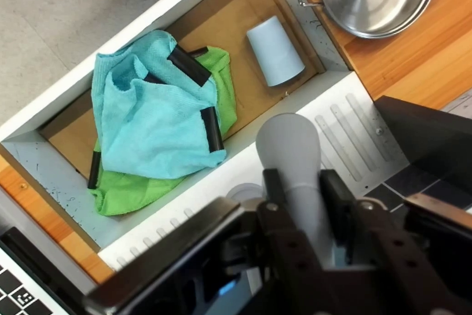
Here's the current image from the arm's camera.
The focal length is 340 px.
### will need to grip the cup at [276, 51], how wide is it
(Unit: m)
0.041m

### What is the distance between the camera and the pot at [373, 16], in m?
0.292m

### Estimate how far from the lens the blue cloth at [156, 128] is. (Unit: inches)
14.5in

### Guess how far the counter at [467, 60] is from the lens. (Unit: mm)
316mm

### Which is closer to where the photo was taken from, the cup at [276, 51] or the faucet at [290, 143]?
the faucet

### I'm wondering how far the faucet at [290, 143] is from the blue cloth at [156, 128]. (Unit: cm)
22.8cm

